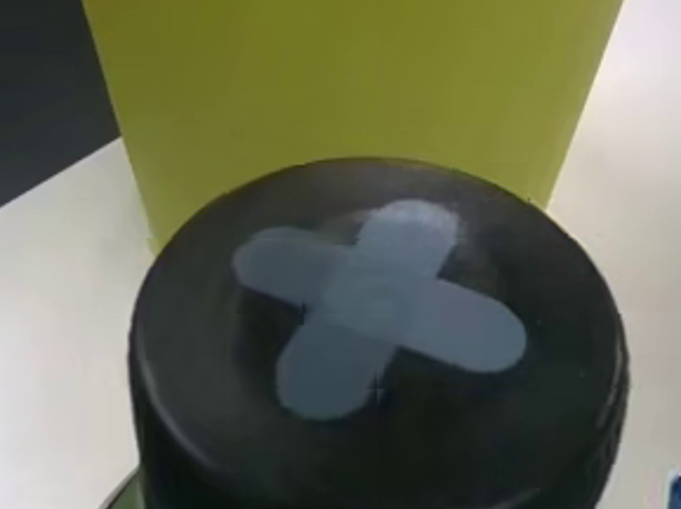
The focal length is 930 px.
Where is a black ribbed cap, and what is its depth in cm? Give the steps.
Position in the image: (340, 430)
Endpoints: (140, 439), (616, 439)
Size in pixels = 616 - 140 = 476 px
Real size ~ 2.7 cm
Depth = focal length * real size / size in pixels = 930 * 2.7 / 476 = 5.3 cm
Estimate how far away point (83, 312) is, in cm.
32.7
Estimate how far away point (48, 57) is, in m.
1.730
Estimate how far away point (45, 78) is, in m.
1.683
